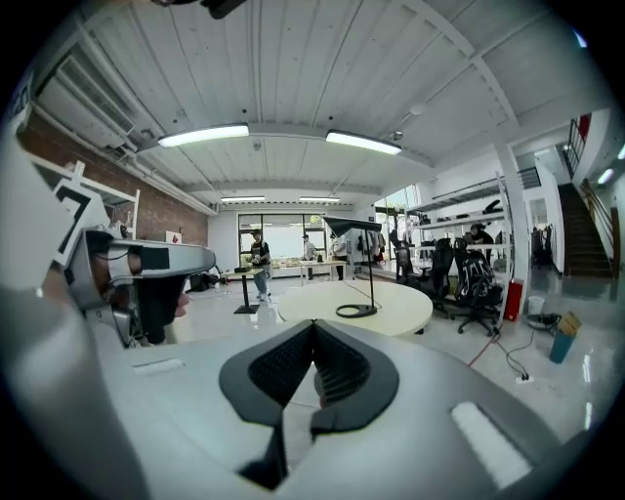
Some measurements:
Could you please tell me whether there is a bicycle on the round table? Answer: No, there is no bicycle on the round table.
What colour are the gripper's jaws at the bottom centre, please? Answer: Black or dark grey
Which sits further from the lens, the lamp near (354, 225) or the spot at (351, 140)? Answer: spot at (351, 140)
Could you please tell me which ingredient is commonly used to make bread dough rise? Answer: Yeast
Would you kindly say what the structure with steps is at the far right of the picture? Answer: It is a staircase.
